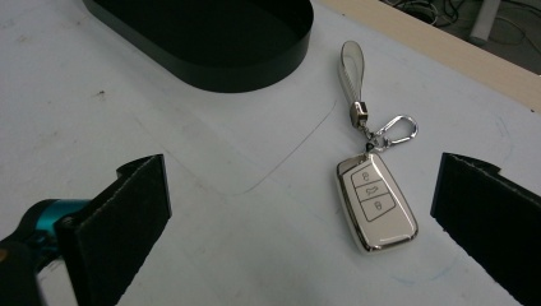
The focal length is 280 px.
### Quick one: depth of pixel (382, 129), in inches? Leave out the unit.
9

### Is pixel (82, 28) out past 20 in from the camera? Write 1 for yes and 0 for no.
0

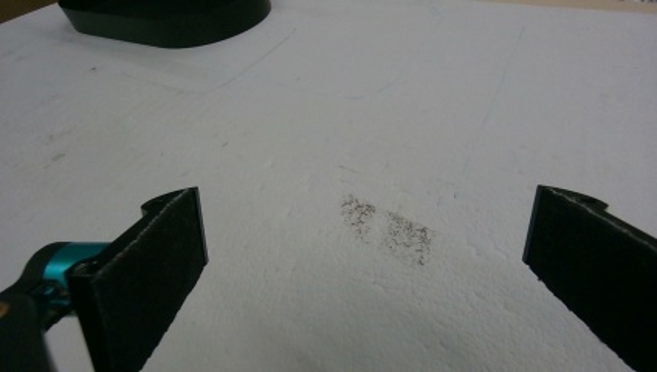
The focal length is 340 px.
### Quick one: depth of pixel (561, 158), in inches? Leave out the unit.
7

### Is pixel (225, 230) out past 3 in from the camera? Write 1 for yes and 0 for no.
1

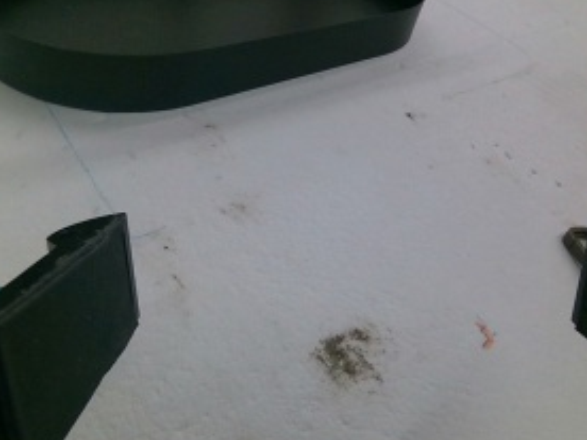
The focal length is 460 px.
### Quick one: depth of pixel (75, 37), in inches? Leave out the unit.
10

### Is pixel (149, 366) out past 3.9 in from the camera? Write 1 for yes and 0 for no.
1

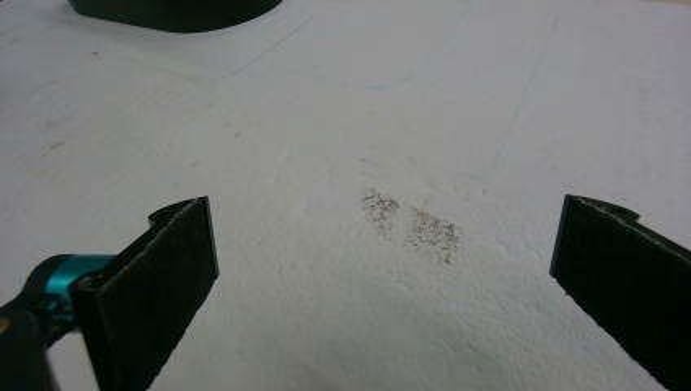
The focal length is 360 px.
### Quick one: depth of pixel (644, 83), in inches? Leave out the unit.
8

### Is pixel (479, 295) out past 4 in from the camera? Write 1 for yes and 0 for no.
1

